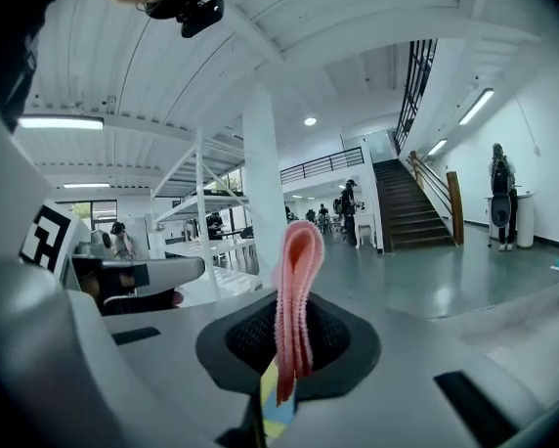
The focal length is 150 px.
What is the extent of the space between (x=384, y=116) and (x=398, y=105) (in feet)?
2.194

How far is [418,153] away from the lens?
9.644 feet

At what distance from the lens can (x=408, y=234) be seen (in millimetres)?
2248

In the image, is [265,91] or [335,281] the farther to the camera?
[335,281]

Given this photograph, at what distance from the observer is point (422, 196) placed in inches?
102.23

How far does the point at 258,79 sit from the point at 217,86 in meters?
0.552

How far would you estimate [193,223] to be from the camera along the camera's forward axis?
5.480m

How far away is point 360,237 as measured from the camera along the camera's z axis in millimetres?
3095

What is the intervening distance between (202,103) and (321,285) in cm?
302.9

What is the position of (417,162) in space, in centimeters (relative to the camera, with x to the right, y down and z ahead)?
(371.5, -162.4, 284.9)

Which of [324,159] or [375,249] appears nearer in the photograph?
[375,249]

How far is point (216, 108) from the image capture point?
175.6 centimetres

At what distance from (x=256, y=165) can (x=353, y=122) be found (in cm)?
562.7

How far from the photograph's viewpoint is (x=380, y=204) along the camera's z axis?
7.654 feet

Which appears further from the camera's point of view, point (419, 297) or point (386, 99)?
point (386, 99)

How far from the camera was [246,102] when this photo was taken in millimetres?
1336

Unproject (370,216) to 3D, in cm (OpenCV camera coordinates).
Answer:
(194.6, -14.1, 283.0)

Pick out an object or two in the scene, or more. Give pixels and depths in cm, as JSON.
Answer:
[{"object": "pink cloth", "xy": [297, 296], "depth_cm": 8.6}]
